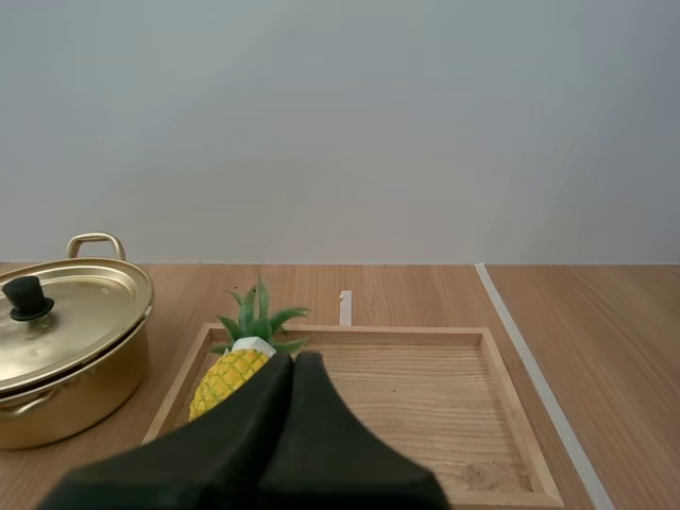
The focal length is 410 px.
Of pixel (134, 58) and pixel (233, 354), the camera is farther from pixel (134, 58).
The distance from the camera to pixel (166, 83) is 41.7cm.
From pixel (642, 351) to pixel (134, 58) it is 56.0cm.
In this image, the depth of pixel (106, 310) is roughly 31.9cm.
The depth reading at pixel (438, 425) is 29.9cm.
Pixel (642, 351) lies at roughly 37.4cm from the camera.
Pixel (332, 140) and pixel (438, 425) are 29.9cm apart.
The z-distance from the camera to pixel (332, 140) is 44.3cm.
